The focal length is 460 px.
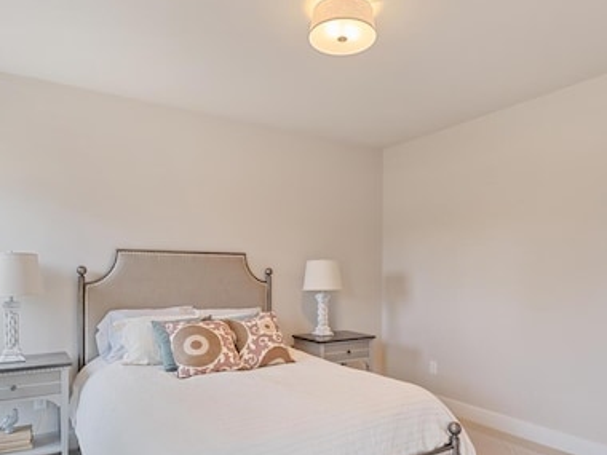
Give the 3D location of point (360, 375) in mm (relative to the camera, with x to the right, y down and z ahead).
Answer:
(343, 905, 2726)

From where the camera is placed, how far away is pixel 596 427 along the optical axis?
3.13 m

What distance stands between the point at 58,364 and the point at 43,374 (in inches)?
3.9

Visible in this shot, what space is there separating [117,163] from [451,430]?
3.02 meters

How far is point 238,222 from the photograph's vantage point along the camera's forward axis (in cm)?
422

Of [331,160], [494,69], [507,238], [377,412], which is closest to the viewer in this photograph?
[377,412]

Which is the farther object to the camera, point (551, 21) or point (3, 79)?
point (3, 79)

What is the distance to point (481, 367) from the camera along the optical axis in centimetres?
396

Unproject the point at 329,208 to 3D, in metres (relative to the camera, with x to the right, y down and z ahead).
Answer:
(0.27, -0.18, 4.81)

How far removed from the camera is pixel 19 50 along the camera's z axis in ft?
9.84

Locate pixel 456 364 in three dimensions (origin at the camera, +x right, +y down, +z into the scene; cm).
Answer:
(142, 128, 418)

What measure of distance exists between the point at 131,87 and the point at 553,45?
285 cm

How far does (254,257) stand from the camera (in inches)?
168

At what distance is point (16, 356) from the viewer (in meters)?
2.93

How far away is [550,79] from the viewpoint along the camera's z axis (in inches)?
133

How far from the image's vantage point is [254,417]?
6.51 ft

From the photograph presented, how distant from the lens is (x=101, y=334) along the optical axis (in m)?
3.29

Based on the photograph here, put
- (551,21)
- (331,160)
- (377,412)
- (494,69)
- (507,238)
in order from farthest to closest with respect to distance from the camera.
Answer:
(331,160) → (507,238) → (494,69) → (551,21) → (377,412)

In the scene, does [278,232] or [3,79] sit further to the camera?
[278,232]

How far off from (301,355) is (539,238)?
2.08m

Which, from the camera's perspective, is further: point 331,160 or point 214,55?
point 331,160

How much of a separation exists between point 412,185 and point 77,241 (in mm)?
3178

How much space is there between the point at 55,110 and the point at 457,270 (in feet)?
11.6
